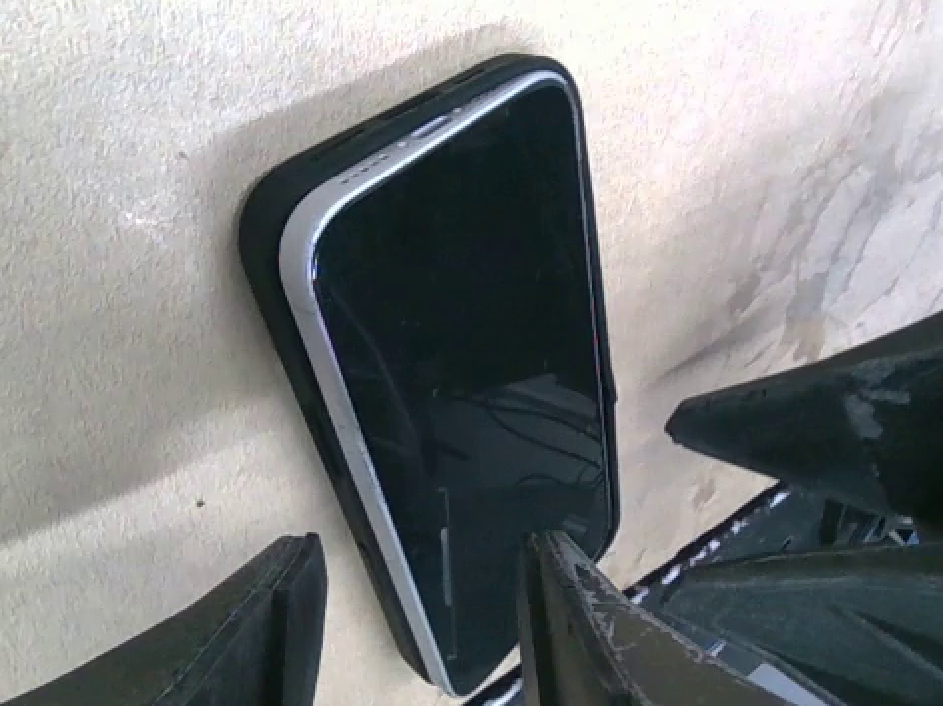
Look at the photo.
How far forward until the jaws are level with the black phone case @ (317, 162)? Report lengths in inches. 1.8 in
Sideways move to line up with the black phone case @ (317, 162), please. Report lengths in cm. left 1.8 cm
